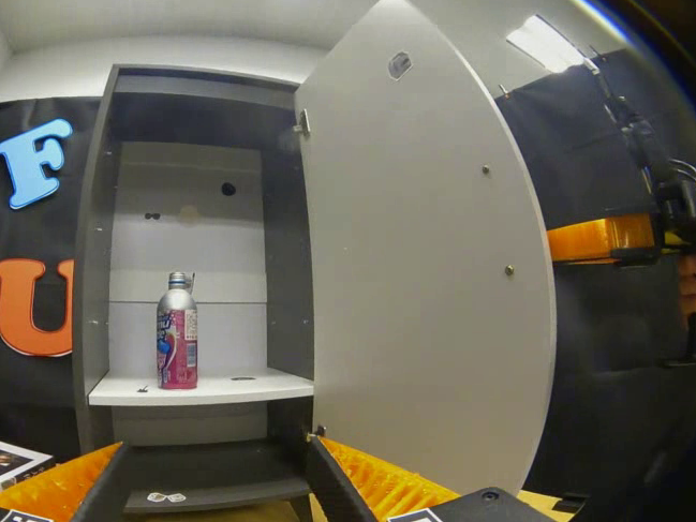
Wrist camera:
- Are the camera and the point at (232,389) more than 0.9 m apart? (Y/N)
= N.
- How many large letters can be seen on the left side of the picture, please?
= Two letters
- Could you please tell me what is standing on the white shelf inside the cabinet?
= It is a metallic bottle with a pink label.
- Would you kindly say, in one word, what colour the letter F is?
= Blue
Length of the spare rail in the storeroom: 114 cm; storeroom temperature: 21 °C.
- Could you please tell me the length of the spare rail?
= 114 cm
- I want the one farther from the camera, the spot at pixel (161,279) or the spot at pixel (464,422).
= spot at pixel (161,279)
